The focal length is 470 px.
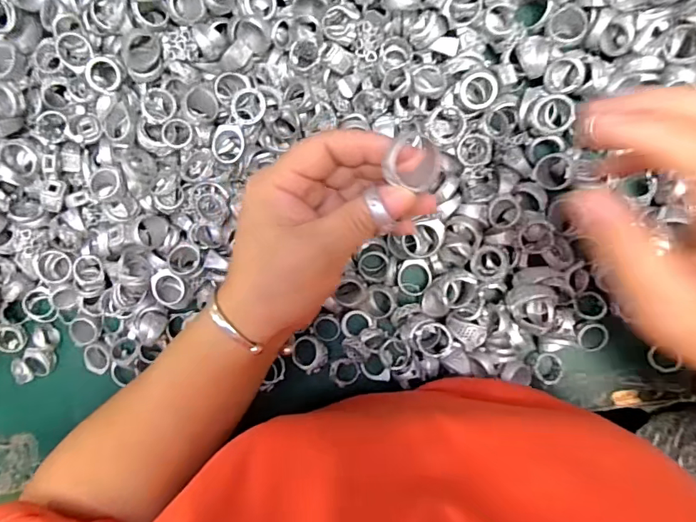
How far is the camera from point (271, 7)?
0.33 meters

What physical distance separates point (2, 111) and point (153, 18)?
0.415ft

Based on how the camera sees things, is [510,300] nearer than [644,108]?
No

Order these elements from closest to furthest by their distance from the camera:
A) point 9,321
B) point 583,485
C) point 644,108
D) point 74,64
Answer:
point 644,108
point 583,485
point 74,64
point 9,321

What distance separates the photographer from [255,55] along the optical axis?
33.8cm

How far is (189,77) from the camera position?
0.32 meters

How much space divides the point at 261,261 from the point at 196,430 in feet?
0.36

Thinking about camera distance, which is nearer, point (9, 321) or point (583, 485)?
point (583, 485)

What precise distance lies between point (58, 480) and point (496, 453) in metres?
0.23

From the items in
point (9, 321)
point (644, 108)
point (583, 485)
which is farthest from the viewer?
point (9, 321)

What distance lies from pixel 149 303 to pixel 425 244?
0.21 m

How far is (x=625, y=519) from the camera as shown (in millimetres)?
193

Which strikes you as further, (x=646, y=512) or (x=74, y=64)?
(x=74, y=64)

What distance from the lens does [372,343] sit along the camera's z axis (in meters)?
0.35

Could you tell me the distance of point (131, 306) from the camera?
1.126 feet

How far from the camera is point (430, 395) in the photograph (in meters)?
0.28

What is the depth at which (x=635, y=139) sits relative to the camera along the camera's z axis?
188 mm

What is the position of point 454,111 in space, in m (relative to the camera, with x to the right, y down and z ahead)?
(0.069, -0.099, 0.319)

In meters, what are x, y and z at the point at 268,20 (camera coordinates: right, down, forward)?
(-0.056, -0.168, 0.327)

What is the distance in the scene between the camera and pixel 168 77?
32.5 cm

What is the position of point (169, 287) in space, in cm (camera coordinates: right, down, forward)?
(-13.7, 2.0, 35.0)

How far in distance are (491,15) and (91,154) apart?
0.973 ft

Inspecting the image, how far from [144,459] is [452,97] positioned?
0.946 ft
